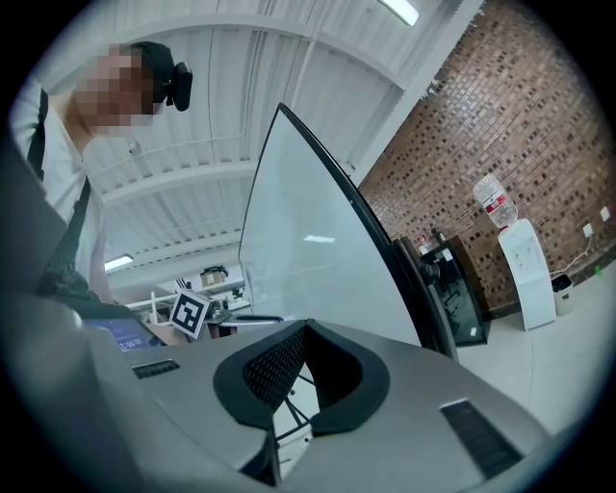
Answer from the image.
**I'd like the distance from the camera to the point at (220, 160).
A. 5.5ft
B. 11.4ft
C. 2.7ft
D. 23.5ft**
A

**I want to know how far the point at (389, 288) is from the point at (267, 197).
A. 1.8ft
B. 2.6ft**
A

**How far into the scene is the point at (247, 246), counting from the camera?
A. 1.5ft
B. 3.3ft**
B

**What depth does the camera see the point at (399, 202) at?
A. 6.4ft
B. 3.4ft
C. 12.3ft
D. 23.5ft**
A

**What's the depth to the point at (423, 249)?
A. 5.7ft
B. 11.3ft**
A

